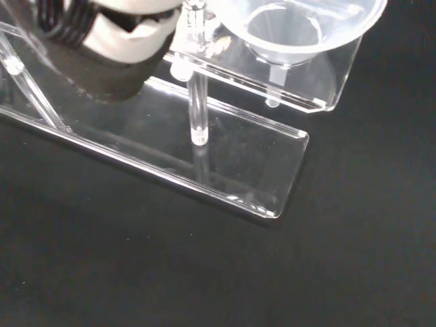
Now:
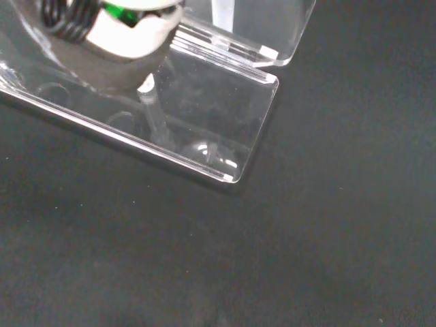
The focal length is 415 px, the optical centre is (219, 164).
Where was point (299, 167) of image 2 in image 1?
[329, 206]
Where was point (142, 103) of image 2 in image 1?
[195, 156]
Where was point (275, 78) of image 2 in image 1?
[306, 134]
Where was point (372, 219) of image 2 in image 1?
[395, 250]
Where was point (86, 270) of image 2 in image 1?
[153, 291]
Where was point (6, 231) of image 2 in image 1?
[87, 257]
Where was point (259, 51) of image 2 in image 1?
[312, 101]
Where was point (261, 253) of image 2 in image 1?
[301, 278]
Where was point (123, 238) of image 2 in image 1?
[183, 263]
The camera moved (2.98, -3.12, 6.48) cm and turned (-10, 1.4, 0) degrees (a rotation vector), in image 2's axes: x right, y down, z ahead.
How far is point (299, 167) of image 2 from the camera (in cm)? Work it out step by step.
Match in image 1: (329, 206)
Lens distortion: small
Corrected for the turn = (329, 206) rotated by (10, -1.4, 0) degrees = (318, 133)
Shift in y = 133 - 167 = -34 px
Pixels from centre = 133 - 164 = -31 px
Depth = (focal length × move down - pixels from centre × move ahead) / shift = (415 × (-3.12) - (-31) × 6.48) / (-34) = (-1294.8 - (-200.88)) / (-34) = -1093.92 / (-34) = 32.2 cm
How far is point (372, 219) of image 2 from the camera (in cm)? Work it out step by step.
Match in image 1: (395, 250)
Lens distortion: small
Corrected for the turn = (395, 250) rotated by (10, -1.4, 0) degrees = (380, 176)
Shift in y = 176 - 219 = -43 px
Pixels from centre = 176 - 164 = 12 px
Depth = (focal length × move down - pixels from centre × move ahead) / shift = (415 × (-3.12) - 12 × 6.48) / (-43) = (-1294.8 - 77.76) / (-43) = -1372.56 / (-43) = 31.9 cm
